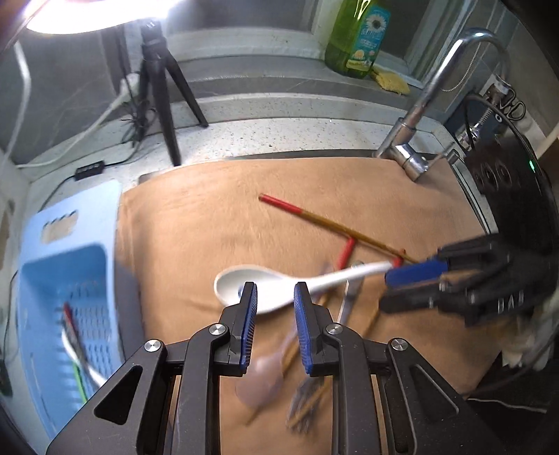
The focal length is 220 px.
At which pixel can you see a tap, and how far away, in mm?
(419, 116), 231 mm

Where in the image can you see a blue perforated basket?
(59, 280)

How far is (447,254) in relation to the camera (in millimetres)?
145

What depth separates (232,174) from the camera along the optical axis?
0.757 feet

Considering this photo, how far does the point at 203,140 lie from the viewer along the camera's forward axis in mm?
310

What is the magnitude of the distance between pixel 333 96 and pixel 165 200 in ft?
1.15

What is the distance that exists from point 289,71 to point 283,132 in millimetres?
120

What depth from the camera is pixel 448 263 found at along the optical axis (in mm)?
141

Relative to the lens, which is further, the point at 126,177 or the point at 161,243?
the point at 126,177

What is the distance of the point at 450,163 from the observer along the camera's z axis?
1.258 ft

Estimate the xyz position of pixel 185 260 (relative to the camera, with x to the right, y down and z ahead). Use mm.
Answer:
(-83, 26, 185)

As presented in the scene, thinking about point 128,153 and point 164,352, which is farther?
point 128,153

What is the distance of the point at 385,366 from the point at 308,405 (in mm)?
132

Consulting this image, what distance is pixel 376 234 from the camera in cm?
22.9

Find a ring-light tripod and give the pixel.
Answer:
(161,81)

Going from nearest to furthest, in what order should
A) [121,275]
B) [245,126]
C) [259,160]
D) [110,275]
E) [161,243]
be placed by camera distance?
1. [110,275]
2. [121,275]
3. [161,243]
4. [259,160]
5. [245,126]

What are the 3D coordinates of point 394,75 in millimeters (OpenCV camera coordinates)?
(288, -379, 354)

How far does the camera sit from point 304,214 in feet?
0.73

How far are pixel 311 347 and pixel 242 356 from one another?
2.6 cm

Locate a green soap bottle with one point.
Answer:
[356, 35]

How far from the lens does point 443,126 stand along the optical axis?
44.0 cm
